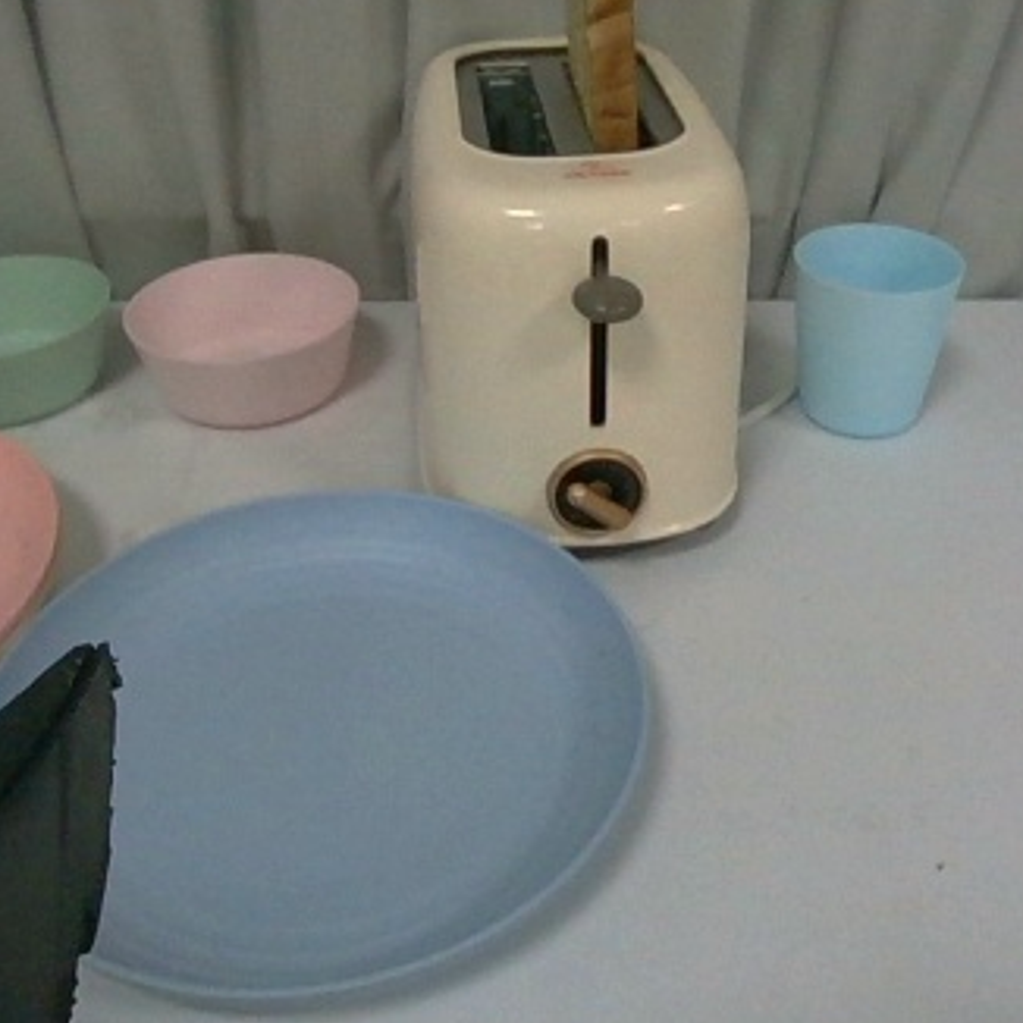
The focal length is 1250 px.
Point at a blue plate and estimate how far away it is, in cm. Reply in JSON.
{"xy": [384, 717], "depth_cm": 43.8}
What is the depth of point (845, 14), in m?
0.61
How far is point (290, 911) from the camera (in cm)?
37.1
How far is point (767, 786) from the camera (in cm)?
41.5
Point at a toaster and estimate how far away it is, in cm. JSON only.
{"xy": [578, 271], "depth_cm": 44.6}
